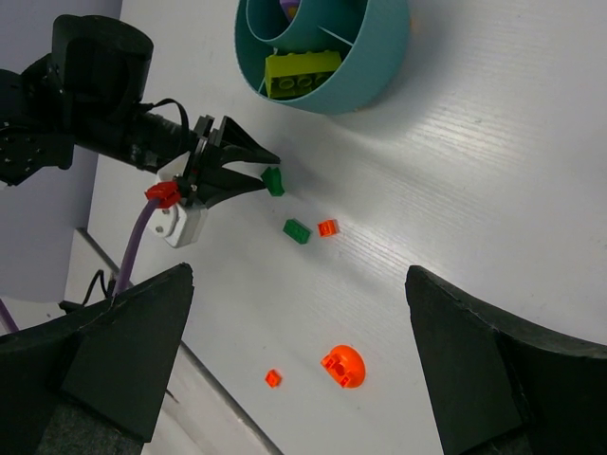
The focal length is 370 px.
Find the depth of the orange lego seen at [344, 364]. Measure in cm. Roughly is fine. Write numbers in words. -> forty centimetres
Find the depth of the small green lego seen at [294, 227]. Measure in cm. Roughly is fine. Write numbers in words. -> forty-four centimetres
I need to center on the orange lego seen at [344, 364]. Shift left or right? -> right
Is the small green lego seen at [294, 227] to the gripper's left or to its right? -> left
